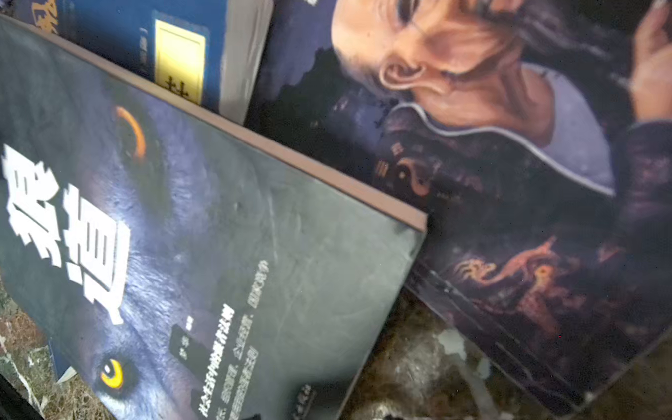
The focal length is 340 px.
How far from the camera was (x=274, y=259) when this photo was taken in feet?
0.314

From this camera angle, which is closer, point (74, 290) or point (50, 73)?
point (50, 73)

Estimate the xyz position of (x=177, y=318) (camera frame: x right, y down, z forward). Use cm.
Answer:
(-5.9, 3.8, 11.9)

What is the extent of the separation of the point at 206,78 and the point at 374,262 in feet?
0.273

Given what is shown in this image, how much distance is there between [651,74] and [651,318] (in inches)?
1.92

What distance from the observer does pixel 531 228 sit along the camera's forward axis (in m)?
0.086

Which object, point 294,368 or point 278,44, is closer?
point 294,368

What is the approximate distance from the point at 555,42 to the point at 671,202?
4.2 cm

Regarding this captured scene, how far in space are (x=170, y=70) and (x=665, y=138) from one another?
14.3 cm

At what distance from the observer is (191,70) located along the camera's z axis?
0.392 ft

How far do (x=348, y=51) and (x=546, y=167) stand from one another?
0.065 metres

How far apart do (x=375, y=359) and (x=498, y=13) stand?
0.104 m

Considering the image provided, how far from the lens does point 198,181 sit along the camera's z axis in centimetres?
10.3

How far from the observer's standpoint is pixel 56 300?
15.9 centimetres

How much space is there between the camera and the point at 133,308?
0.131 m

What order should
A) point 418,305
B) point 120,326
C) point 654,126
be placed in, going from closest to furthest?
point 654,126 → point 418,305 → point 120,326

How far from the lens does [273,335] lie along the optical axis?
0.099 m

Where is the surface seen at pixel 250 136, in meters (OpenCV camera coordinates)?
(-0.025, -0.019, 0.098)

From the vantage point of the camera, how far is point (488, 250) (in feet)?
0.294

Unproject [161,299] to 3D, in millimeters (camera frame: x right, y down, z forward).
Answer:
(-66, 32, 121)

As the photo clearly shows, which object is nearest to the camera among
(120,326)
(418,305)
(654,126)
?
(654,126)

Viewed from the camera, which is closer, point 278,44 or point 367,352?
point 367,352

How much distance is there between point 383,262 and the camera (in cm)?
8.1
